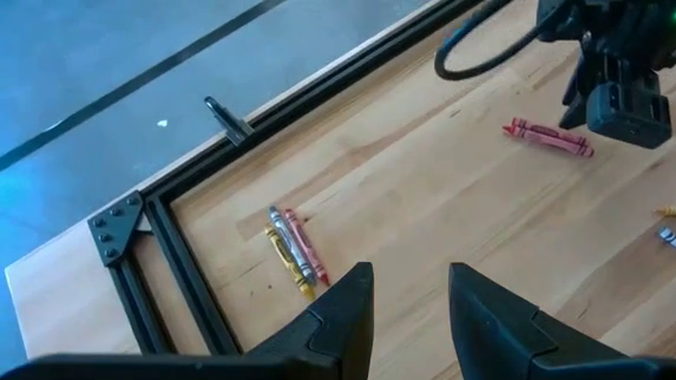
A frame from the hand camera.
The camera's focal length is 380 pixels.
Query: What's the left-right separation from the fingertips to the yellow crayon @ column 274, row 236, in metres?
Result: I'd say 0.118 m left.
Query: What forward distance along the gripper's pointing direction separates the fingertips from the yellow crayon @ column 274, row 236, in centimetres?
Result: I'd say 25.9 cm.
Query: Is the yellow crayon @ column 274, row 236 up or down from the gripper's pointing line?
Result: It's down in the gripper's frame.
